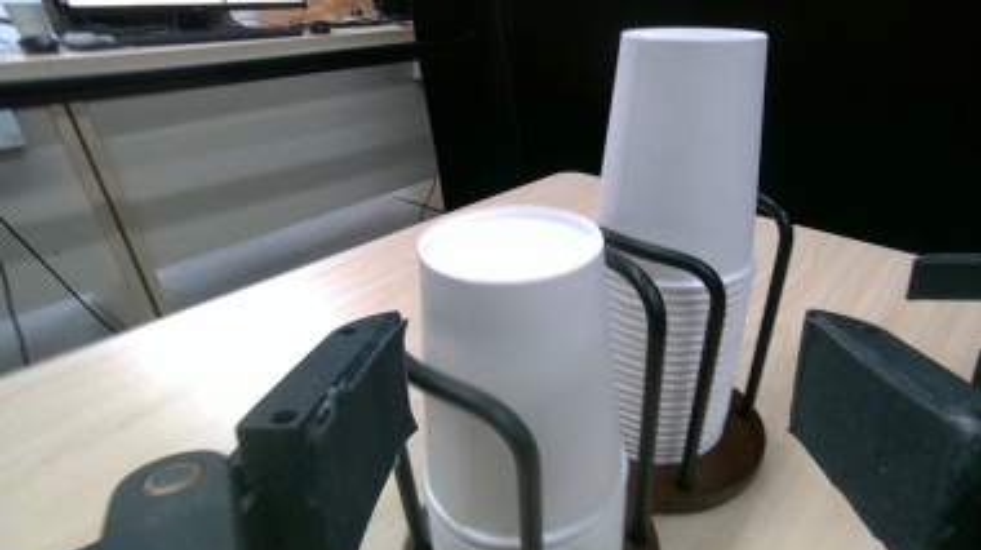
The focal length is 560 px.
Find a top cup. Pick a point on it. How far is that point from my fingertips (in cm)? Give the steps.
Where the fingertips would meet: at (596, 347), depth ≈ 11.4 cm
Top cup: at (682, 148), depth ≈ 20.4 cm
Ahead = object depth − fingertip depth = 20.4 − 11.4 = 9.0 cm
Right of the fingertips ≈ 3.9 cm
Down from the fingertips ≈ -6.7 cm
Total distance = √(ahead² + right² + down²) = √(9.0² + 3.9² + (-6.7)²) = 11.9 cm
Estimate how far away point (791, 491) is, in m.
0.27
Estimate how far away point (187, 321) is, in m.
0.42
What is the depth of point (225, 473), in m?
0.06
